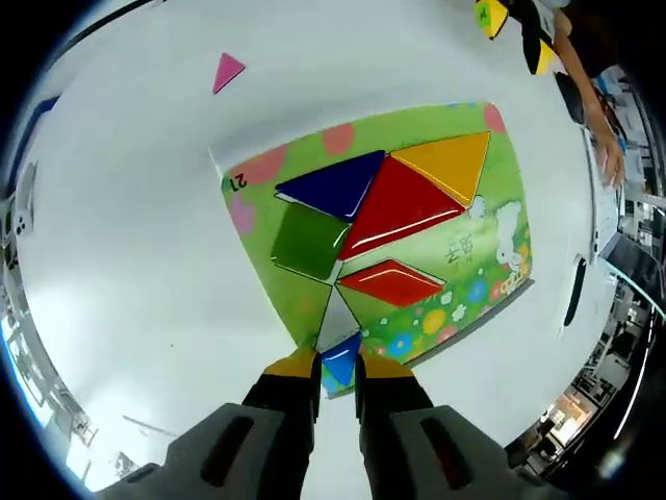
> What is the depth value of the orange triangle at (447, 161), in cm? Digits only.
11.5
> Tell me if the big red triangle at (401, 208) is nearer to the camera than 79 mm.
No.
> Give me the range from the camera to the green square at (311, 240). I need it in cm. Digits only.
11.3
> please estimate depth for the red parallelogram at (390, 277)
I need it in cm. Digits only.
12.5
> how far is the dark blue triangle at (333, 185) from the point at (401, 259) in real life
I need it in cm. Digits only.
5.7
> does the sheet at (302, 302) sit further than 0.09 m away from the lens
Yes.
